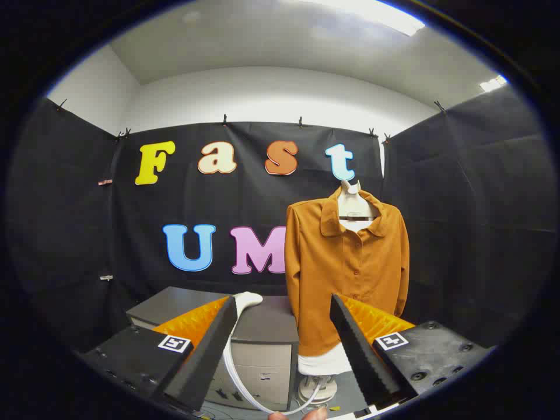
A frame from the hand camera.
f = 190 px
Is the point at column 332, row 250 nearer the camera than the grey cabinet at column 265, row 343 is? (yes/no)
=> no
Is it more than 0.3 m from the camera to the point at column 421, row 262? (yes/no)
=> yes
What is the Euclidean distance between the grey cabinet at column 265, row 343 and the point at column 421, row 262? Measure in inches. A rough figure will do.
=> Looks like 36 in.
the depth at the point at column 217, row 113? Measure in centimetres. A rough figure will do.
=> Estimated at 110 cm.
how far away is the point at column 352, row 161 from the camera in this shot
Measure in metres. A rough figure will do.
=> Depth: 1.18 m.
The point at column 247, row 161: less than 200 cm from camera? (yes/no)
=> yes
